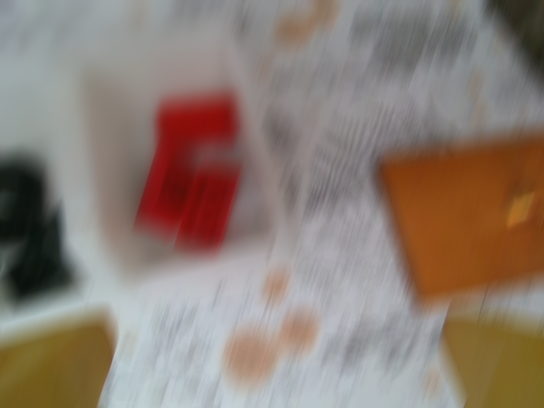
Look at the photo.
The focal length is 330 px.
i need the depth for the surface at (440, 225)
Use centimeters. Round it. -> That's 26 centimetres.
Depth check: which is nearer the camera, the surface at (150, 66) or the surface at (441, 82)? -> Closer: the surface at (150, 66)
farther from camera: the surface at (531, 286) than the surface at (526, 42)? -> No.
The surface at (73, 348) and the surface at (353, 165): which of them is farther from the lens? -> The surface at (353, 165) is further away.
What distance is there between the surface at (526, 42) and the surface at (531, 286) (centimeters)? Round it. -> Around 30 centimetres.
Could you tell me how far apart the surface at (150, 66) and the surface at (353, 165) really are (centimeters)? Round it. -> About 18 centimetres, straight-line.
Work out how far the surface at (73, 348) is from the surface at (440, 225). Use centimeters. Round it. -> Approximately 26 centimetres.
